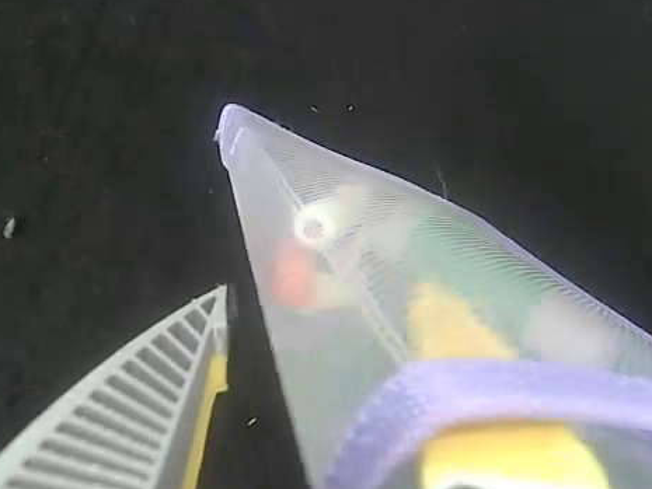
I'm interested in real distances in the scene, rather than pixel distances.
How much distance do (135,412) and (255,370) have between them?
7.71 inches

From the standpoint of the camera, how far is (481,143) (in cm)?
30.6

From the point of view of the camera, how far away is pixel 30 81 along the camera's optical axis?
0.255 meters

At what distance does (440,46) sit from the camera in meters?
0.298

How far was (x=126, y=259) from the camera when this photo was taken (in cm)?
26.6

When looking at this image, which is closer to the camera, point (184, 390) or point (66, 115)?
point (184, 390)

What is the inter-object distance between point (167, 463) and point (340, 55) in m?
0.230

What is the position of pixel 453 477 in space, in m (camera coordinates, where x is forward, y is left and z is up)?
(0.077, -0.015, -0.027)

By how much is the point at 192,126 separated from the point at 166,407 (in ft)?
0.634

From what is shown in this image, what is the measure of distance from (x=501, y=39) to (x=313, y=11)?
93 millimetres

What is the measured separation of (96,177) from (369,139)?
12.2 cm

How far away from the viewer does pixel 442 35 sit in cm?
29.8

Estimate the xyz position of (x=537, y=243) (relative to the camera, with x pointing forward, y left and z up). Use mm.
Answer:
(316, -103, 1)

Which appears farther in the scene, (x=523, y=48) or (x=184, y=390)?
(x=523, y=48)

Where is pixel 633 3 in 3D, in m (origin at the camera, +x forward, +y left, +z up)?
(0.322, -0.154, 0.121)

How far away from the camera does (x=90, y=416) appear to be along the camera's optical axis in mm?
90

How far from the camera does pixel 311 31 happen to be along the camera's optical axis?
0.924ft

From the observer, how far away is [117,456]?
0.282 feet

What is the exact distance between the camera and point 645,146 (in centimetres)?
33.0

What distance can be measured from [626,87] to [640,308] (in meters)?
0.112

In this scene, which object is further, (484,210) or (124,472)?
(484,210)
